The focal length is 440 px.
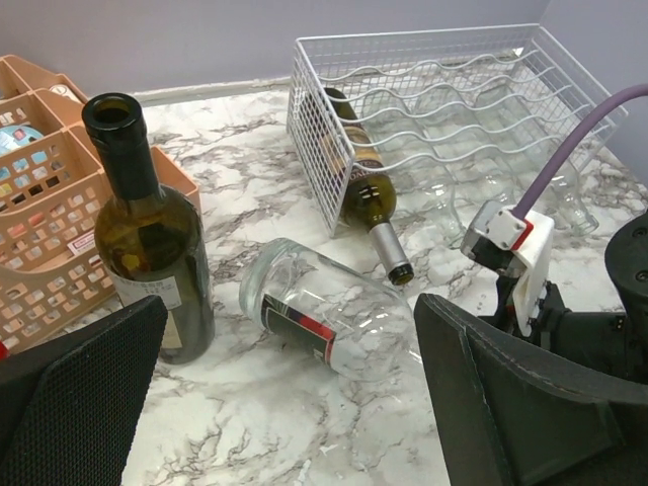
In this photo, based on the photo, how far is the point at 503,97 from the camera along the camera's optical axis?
76.7cm

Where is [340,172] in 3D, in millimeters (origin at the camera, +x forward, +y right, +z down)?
(472, 17, -75)

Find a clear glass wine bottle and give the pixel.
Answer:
[333, 314]

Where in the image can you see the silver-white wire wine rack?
(455,81)

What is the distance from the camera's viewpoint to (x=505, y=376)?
0.086 metres

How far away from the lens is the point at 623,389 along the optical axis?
0.072 m

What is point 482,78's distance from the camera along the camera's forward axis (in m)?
0.812

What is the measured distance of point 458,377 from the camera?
11.1cm

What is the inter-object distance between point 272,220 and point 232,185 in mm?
77

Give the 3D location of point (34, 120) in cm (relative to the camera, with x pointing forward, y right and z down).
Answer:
(52.4, -35.5, -15.0)

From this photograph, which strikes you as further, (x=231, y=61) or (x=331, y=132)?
(x=231, y=61)

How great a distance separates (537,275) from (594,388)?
216 mm

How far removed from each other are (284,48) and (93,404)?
69.6cm

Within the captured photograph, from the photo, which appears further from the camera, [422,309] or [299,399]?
[299,399]

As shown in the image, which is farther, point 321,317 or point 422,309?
point 321,317

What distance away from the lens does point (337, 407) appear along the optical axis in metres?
0.438

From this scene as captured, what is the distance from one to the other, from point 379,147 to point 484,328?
0.575 meters

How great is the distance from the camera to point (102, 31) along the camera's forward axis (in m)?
0.577

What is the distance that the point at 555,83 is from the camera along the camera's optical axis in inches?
33.18
